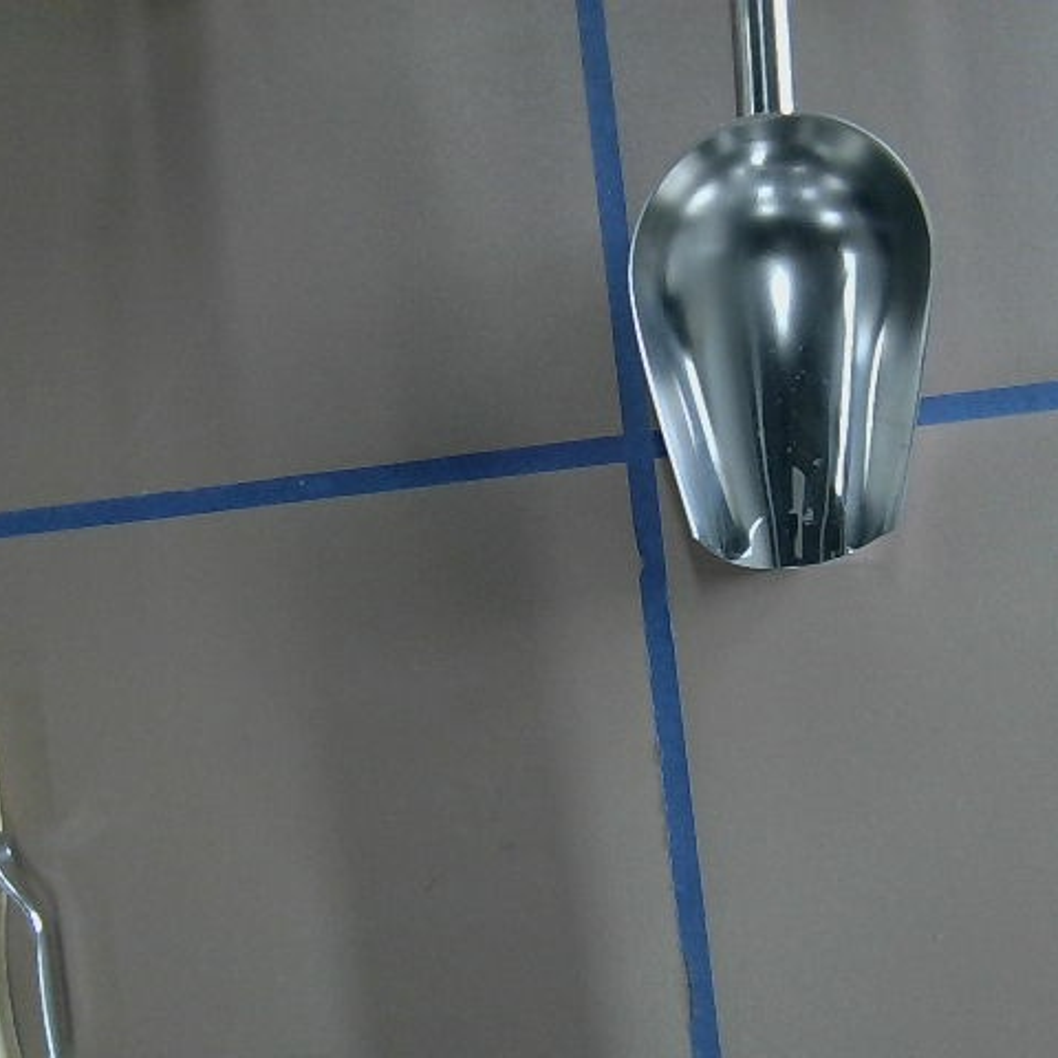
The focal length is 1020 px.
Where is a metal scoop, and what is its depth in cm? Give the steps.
Pixel: (790, 329)
Endpoints: (629, 285), (929, 285)
Span in the image = 929 - 629 = 300 px
Physical span ~ 9.5 cm
Depth = focal length * physical span / span in the image = 1020 * 9.5 / 300 = 32.3 cm
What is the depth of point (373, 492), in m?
0.381
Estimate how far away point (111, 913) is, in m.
0.383
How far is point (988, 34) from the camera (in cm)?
36.5
